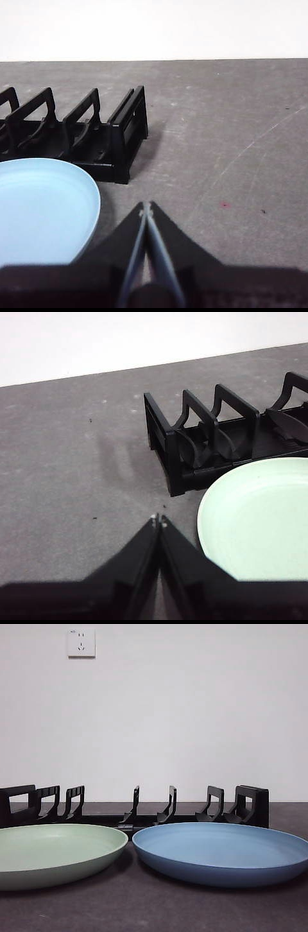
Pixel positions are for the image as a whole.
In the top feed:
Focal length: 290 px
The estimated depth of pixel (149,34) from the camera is 75 cm.
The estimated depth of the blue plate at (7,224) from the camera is 30 cm.
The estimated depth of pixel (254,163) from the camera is 36 cm.
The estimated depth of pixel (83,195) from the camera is 31 cm.
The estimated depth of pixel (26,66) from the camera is 80 cm.
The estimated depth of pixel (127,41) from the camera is 77 cm.
